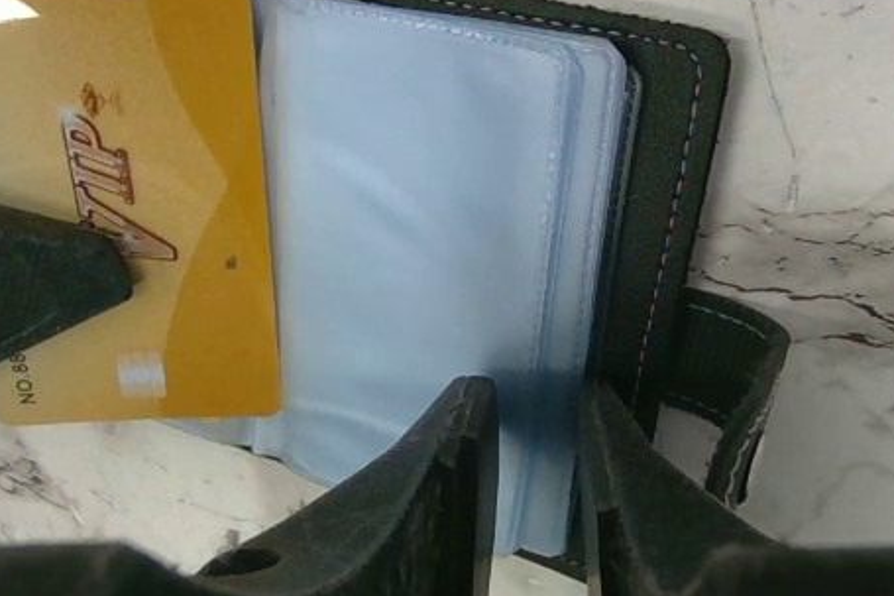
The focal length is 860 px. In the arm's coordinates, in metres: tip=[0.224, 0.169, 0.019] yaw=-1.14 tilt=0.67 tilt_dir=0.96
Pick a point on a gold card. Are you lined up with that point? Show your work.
Gold card: pixel (77, 77)
Going straight down, the gripper lands at: (535, 398)
Offset right in the image ≈ -0.075 m
Offset up in the image ≈ 0.055 m
Image right, in the arm's axes = (cos(yaw), sin(yaw)) = (cos(-1.14), sin(-1.14)) = (0.418, -0.909)
Image up, in the arm's axes = (-sin(yaw), cos(yaw)) = (0.909, 0.418)
Move = offset right * image right + offset up * image up = -0.075 * (0.418, -0.909) + 0.055 * (0.909, 0.418) = (0.019, 0.091) m
New position = tip + move = (0.224, 0.169) + (0.019, 0.091) = (0.243, 0.260) m
Distance to move = sqrt(0.019^2 + 0.091^2) = 0.093 m
Lined up (within 0.02 m)? 0.093 >= 0.02, so no
